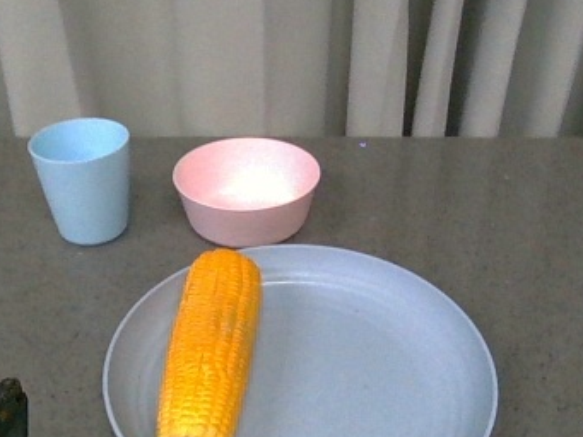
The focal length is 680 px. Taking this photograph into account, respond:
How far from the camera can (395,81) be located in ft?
2.248

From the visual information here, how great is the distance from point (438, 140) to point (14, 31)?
0.441 meters

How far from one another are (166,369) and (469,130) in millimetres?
470

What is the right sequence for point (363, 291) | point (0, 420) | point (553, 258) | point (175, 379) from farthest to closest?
point (553, 258), point (363, 291), point (175, 379), point (0, 420)

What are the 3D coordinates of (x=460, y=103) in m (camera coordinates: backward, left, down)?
(-0.725, -0.175, -0.120)

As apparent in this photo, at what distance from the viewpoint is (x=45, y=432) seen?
378 mm

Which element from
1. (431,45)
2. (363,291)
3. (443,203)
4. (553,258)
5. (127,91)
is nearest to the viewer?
(363,291)

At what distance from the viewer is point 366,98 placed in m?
0.698

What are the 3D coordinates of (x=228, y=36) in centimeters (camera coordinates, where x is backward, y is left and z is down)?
(-66.0, 6.2, -17.5)

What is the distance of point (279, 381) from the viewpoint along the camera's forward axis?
1.354 feet

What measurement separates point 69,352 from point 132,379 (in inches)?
2.75

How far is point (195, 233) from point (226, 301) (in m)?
0.165

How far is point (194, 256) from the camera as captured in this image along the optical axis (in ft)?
1.753

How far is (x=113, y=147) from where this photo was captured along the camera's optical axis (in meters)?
0.547

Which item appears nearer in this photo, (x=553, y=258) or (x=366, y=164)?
(x=553, y=258)

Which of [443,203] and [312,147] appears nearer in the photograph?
[443,203]

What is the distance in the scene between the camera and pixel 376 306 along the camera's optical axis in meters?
0.465

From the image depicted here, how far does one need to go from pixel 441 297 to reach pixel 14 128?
503mm

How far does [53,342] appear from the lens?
0.444 meters

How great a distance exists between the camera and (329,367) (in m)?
0.424

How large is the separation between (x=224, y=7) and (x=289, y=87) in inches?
4.23

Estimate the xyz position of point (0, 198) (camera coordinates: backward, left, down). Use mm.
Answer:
(-604, 264, -18)
